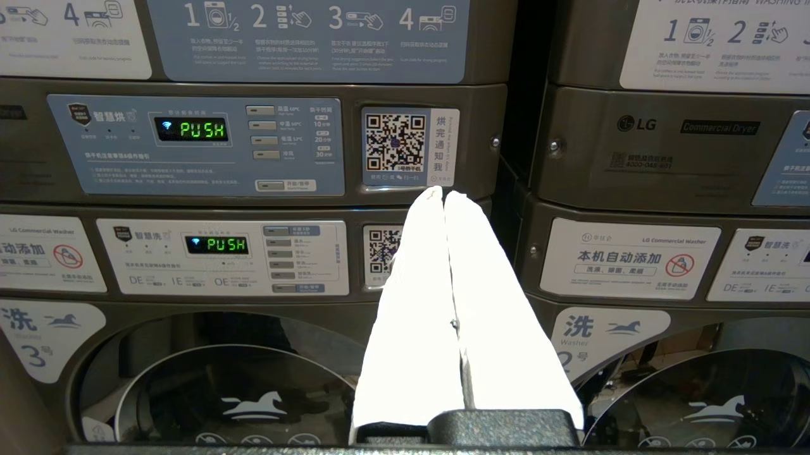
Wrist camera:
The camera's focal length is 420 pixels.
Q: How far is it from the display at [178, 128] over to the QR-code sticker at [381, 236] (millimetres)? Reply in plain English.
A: The real-world distance between the display at [178, 128] and the QR-code sticker at [381, 236] is approximately 237 millimetres.
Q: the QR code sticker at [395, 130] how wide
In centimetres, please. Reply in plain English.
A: The QR code sticker at [395, 130] measures 6.2 centimetres across.
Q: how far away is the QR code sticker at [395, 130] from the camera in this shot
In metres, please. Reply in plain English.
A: The camera is separated from the QR code sticker at [395, 130] by 0.431 metres.
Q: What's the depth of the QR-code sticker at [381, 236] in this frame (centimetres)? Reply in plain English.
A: From where the picture was taken, the QR-code sticker at [381, 236] is about 48.9 centimetres away.
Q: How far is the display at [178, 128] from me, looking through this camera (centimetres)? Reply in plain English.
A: From where the picture was taken, the display at [178, 128] is about 41.5 centimetres away.
